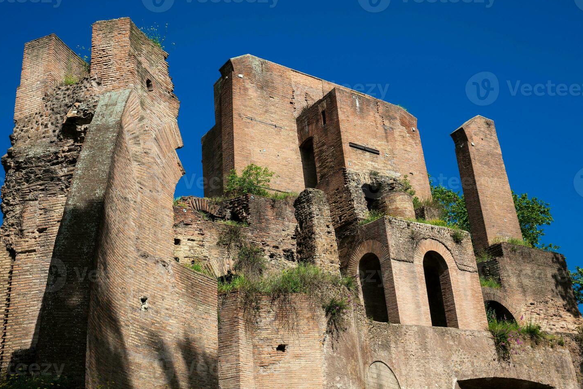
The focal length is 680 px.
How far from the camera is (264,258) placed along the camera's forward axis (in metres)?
15.8

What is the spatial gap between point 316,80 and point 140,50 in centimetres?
1117

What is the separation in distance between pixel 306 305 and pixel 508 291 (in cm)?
804

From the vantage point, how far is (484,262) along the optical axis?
64.1ft

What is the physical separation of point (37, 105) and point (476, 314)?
1111cm

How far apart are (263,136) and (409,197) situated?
4895 mm

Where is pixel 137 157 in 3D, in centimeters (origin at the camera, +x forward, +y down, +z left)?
(1099, -60, 247)

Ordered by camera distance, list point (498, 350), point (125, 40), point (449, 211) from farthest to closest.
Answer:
point (449, 211)
point (498, 350)
point (125, 40)

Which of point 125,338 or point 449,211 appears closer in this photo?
point 125,338

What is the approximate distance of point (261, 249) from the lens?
15901mm

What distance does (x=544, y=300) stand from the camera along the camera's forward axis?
63.3 ft

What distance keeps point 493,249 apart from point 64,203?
13.6 m

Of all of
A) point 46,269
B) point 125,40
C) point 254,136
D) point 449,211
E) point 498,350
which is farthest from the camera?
point 449,211

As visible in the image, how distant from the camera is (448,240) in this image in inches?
678

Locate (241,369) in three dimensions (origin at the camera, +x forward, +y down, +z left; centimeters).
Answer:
(1207, 309, 88)

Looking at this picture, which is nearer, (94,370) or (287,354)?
(94,370)

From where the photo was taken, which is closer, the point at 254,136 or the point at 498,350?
the point at 498,350

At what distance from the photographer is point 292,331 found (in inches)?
505

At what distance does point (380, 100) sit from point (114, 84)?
38.4ft

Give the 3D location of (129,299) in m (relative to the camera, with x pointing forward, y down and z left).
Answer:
(9.46, 1.45, 2.24)

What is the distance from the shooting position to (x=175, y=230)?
48.2 feet

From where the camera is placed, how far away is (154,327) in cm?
994

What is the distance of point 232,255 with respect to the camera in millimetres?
15278
